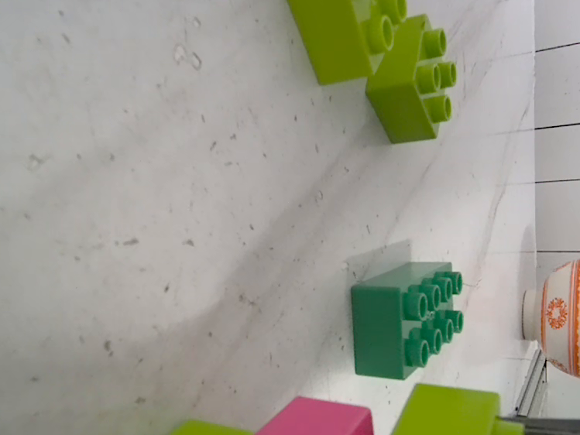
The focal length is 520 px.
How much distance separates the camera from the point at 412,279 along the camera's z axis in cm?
19.3

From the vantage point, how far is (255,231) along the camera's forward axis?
13.9 cm

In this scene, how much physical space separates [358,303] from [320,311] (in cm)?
2.2

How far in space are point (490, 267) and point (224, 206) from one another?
1.049 ft

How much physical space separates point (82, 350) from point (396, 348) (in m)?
0.12

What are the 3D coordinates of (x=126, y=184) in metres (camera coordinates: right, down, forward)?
(-0.032, -0.005, 0.103)

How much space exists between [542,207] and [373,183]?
0.50m

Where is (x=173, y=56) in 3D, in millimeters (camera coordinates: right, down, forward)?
(-25, -31, 116)

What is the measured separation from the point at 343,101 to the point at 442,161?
122mm

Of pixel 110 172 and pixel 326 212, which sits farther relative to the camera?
pixel 326 212

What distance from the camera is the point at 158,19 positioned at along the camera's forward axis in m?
0.11

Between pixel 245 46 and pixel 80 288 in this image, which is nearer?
pixel 80 288

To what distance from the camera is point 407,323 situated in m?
0.18

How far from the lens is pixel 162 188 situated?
111 millimetres

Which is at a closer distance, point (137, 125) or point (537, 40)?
point (137, 125)

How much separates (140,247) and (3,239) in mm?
28

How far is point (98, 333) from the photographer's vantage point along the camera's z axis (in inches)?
3.77

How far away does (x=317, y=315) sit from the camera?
0.17m

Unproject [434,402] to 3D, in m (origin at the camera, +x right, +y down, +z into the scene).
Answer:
(0.032, 0.039, 0.111)

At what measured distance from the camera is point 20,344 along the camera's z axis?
83mm

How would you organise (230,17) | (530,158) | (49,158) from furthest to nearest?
(530,158) → (230,17) → (49,158)

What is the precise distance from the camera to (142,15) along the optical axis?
109 mm

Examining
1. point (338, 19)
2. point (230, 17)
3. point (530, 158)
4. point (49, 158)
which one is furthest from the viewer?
point (530, 158)
